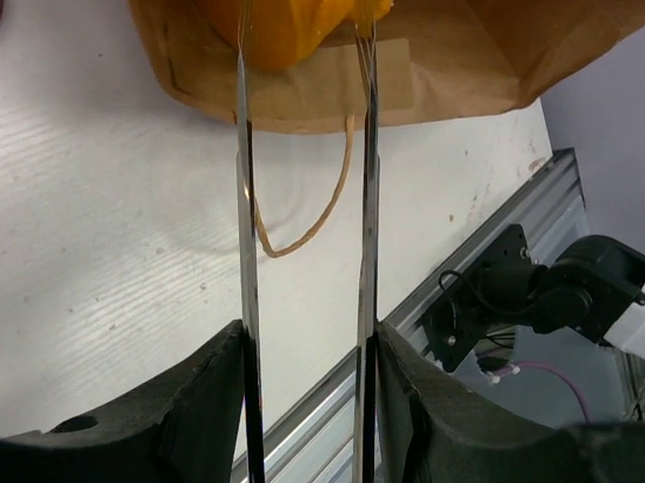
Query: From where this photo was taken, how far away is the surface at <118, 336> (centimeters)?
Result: 26.2 cm
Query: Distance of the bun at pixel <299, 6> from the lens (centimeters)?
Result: 21.3 cm
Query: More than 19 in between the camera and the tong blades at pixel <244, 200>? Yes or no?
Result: No
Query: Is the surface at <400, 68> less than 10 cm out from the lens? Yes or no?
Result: No
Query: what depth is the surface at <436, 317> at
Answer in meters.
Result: 0.433 m
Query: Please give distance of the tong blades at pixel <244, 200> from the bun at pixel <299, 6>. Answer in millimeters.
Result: 131 mm
